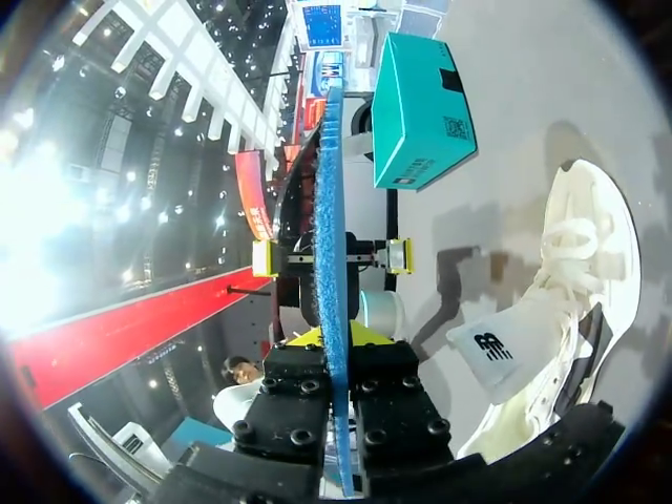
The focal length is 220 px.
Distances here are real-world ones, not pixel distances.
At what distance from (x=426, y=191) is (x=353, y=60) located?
6.791 m

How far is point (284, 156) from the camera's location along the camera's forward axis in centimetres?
593.2

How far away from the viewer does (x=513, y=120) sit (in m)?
0.202

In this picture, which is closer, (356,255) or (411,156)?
(356,255)

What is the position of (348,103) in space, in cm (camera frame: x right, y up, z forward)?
(9.6, 185.1, 258.0)

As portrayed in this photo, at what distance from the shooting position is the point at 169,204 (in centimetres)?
411.6

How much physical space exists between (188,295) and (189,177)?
295.1 cm

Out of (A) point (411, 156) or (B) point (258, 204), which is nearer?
(A) point (411, 156)

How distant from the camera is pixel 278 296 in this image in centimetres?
268.6

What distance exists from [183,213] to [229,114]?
323.1 centimetres

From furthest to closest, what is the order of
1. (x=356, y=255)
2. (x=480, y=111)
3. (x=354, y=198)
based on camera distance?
(x=354, y=198) > (x=480, y=111) > (x=356, y=255)

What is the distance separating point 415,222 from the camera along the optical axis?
0.707m

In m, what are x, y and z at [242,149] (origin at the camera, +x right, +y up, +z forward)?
(-2.997, 2.789, 5.887)

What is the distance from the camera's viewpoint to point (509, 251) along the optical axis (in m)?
0.249

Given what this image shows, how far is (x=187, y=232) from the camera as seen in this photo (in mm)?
4636

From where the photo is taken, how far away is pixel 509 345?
83mm

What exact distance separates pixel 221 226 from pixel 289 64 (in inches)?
231.12

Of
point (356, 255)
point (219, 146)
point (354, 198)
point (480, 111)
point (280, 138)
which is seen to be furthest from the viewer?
point (280, 138)

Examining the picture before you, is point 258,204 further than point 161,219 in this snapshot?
Yes

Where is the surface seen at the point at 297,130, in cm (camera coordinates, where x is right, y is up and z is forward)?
(-127.6, 327.4, 593.4)

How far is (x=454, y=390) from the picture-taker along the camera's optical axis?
1.129 feet

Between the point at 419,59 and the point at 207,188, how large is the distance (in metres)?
6.162

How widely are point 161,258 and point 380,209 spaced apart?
4.929 m
